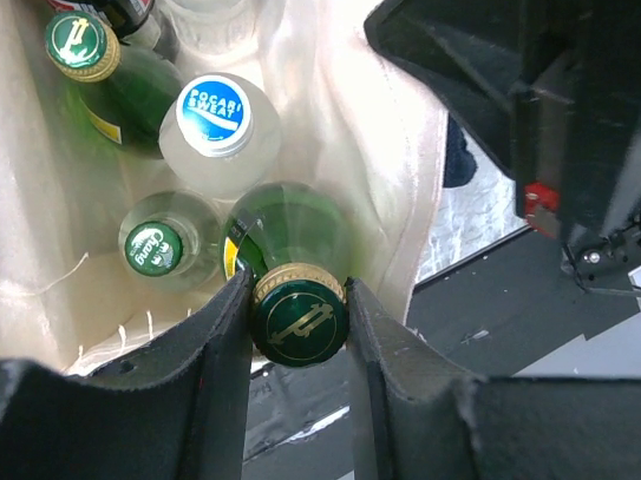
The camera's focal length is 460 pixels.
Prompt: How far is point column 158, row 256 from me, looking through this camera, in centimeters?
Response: Around 22.1 centimeters

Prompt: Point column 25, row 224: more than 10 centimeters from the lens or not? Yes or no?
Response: Yes

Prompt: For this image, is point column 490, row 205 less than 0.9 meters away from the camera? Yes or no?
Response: Yes

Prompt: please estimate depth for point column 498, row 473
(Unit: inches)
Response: Around 1.2 inches

